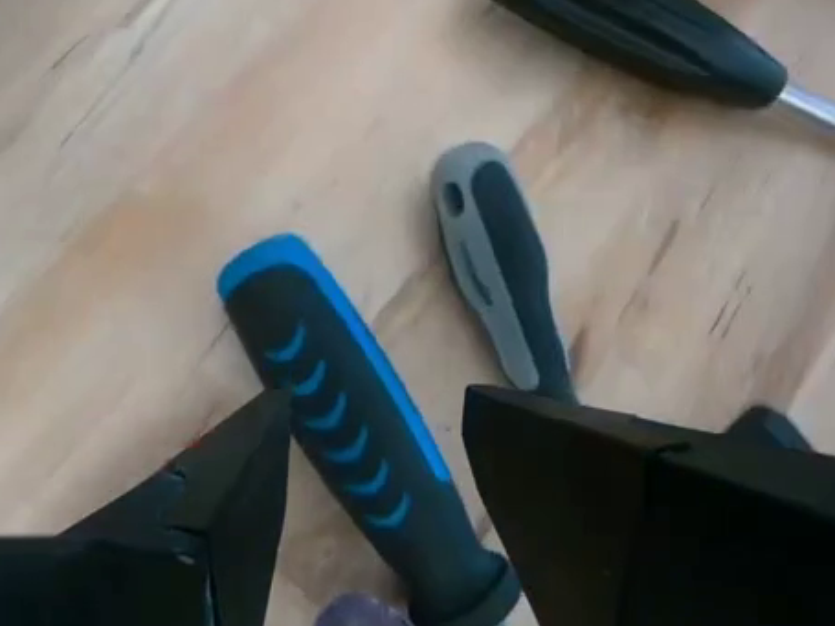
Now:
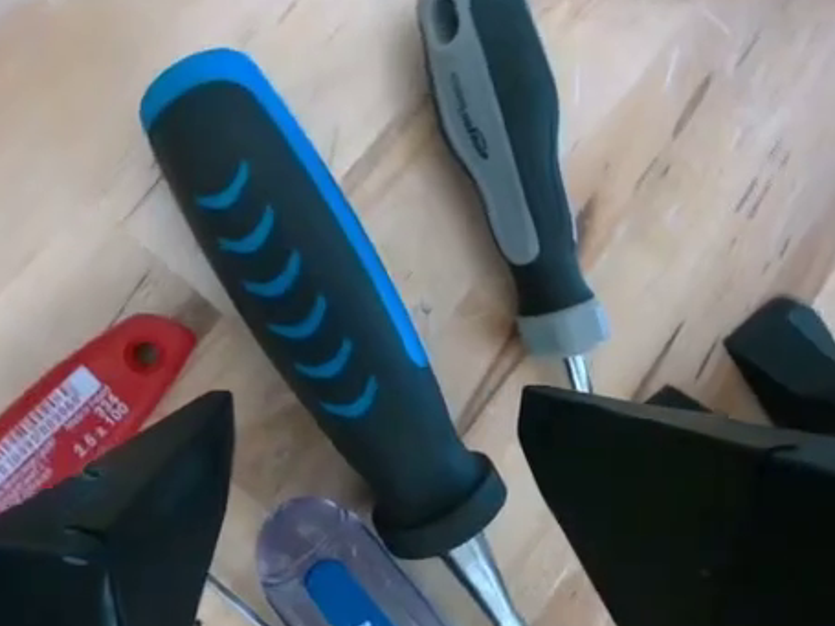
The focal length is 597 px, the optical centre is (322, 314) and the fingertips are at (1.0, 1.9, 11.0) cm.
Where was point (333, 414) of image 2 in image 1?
[376, 525]
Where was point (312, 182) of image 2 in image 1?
[353, 337]
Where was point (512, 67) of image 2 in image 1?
[508, 237]
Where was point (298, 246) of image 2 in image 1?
[343, 389]
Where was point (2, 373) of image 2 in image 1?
[99, 488]
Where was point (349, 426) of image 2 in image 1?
[388, 535]
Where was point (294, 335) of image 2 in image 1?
[343, 459]
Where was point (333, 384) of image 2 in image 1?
[374, 500]
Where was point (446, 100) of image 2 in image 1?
[457, 260]
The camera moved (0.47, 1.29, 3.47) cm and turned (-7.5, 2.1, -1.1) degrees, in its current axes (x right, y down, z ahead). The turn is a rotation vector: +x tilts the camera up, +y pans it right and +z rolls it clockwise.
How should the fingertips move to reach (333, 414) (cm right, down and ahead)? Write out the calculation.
Match in image 1: (376, 525)
Lens distortion: small
Without the rotation = (376, 525) rotated by (7.5, -2.1, 1.1) degrees = (349, 441)
Parallax in y = 441 - 414 = 27 px
Pixels from centre = 441 - 314 = 127 px
Depth = (focal length * move down - pixels from centre * move ahead) / parallax = (597 * 1.29 - 127 * 3.47) / 27 = (770.13 - 440.69) / 27 = 329.44 / 27 = 12.2 cm
Right of the camera = (x - centre x) * depth / focal length = (333 - 322) * 12.2 / 597 = 0.2 cm
Down from the camera = (y - centre y) * depth / focal length = (414 - 314) * 12.2 / 597 = 2.0 cm
From the fingertips = (right, down, depth) - fingertips = (0.2, 2.0, 12.2) - (1.0, 1.9, 11.0) = (-0.8, 0.1, 1.2) cm
Would closing now pinch that exact spot? maybe
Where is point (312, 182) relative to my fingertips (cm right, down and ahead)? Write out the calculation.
Match in image 1: (353, 337)
Lens distortion: small
Without the rotation = (353, 337) rotated by (7.5, -2.1, 1.1) degrees = (331, 259)
Parallax in y = 259 - 182 = 77 px
Pixels from centre = 259 - 314 = -55 px
Depth = (focal length * move down - pixels from centre * move ahead) / parallax = (597 * 1.29 - (-55) * 3.47) / 77 = (770.13 - (-190.85)) / 77 = 960.98 / 77 = 12.5 cm
Right of the camera = (x - centre x) * depth / focal length = (312 - 322) * 12.5 / 597 = -0.2 cm
Down from the camera = (y - centre y) * depth / focal length = (182 - 314) * 12.5 / 597 = -2.8 cm
From the fingertips = (right, down, depth) - fingertips = (-0.2, -2.8, 12.5) - (1.0, 1.9, 11.0) = (-1.2, -4.7, 1.5) cm
Would closing now pinch that exact spot? no
